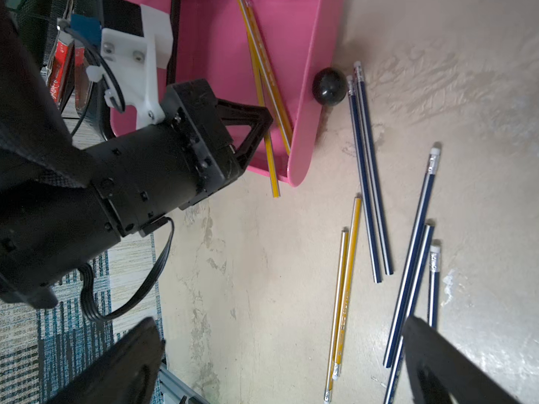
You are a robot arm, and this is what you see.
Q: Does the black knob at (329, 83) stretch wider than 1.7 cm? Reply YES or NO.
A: YES
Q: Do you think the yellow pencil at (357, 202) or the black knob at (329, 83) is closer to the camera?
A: the black knob
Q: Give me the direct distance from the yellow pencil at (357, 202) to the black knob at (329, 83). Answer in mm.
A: 110 mm
